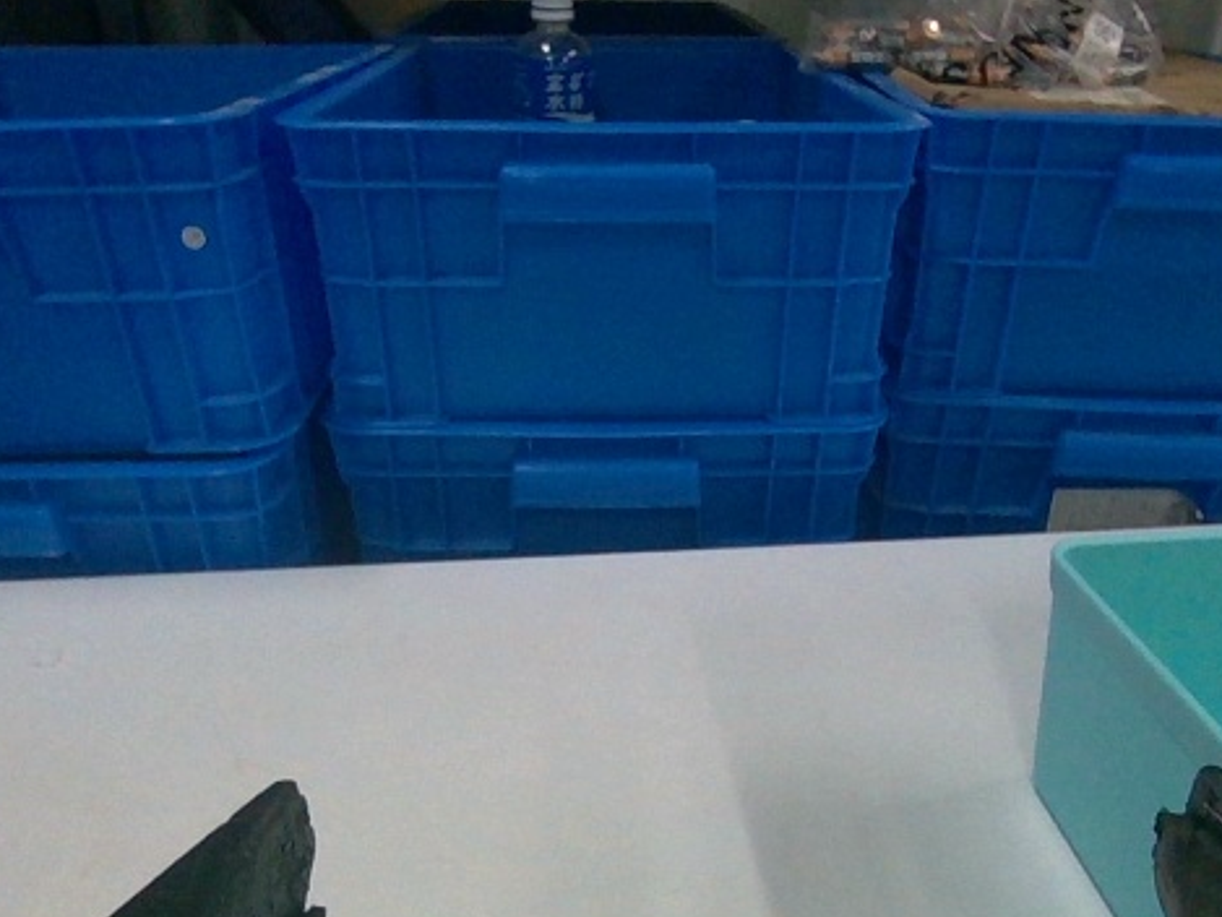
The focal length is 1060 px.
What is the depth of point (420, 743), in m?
0.432
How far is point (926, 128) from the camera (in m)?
0.514
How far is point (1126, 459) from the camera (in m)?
0.625
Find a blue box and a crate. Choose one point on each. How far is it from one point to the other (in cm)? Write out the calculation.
Blue box: at (496, 491), depth ≈ 59.2 cm
Crate: at (676, 256), depth ≈ 52.9 cm
Gap in the image plane ≈ 15.1 cm
Depth gap = 59.2 − 52.9 = 6.3 cm
Distance = √(gap in the image plane² + depth gap²) = √(15.1² + 6.3²) = 16.4 cm
